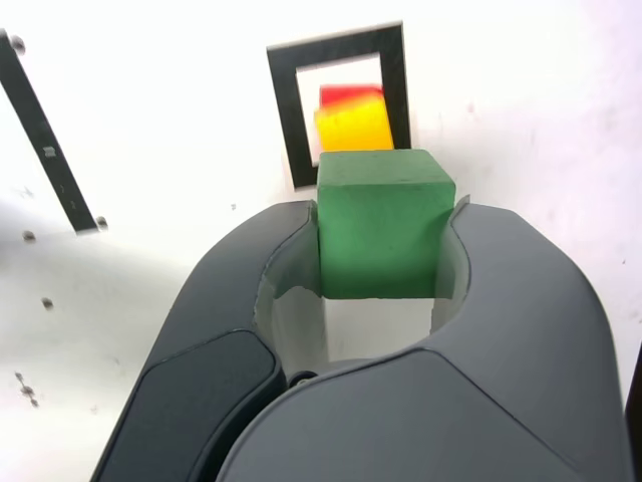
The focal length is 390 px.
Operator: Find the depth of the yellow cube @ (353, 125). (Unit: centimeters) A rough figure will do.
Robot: about 22 centimeters
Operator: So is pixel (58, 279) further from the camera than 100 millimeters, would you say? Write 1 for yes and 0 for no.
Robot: 1
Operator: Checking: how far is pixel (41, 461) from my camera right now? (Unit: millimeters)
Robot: about 443 millimeters
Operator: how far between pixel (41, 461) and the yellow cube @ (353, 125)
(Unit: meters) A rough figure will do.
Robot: about 0.51 meters
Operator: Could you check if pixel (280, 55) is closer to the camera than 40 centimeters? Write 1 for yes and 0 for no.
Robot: 1
